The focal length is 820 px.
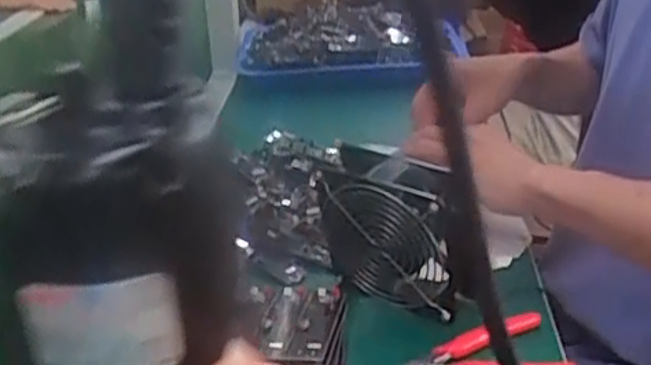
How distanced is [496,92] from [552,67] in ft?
0.219

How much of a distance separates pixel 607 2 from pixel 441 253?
45.5 cm

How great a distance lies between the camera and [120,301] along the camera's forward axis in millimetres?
119

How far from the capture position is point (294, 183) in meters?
0.815

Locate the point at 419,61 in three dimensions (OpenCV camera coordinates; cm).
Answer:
(13.1, -16.8, 114.4)

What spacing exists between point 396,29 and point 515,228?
1.769 ft

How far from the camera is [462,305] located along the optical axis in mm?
654

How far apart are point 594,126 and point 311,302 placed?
30.6 cm

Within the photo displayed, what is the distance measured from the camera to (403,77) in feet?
3.787

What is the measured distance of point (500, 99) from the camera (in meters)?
0.875

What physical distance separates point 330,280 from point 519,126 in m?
0.874

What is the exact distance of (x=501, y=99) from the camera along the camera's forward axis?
876 millimetres

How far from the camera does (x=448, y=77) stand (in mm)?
844

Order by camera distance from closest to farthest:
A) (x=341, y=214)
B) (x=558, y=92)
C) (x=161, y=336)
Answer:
(x=161, y=336) → (x=341, y=214) → (x=558, y=92)

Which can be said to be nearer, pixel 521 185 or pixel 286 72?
pixel 521 185

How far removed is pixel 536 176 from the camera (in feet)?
2.210

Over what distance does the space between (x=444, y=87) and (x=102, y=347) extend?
773 mm

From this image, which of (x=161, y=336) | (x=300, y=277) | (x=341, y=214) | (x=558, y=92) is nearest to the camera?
(x=161, y=336)

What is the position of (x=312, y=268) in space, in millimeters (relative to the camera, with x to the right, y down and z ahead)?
(-11, 75, 721)

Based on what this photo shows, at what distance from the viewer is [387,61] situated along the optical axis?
3.736 feet

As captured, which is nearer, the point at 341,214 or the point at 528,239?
the point at 341,214

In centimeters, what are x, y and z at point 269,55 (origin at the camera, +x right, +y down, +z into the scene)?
(-7.5, -17.2, 114.1)

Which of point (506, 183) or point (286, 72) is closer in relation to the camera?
point (506, 183)
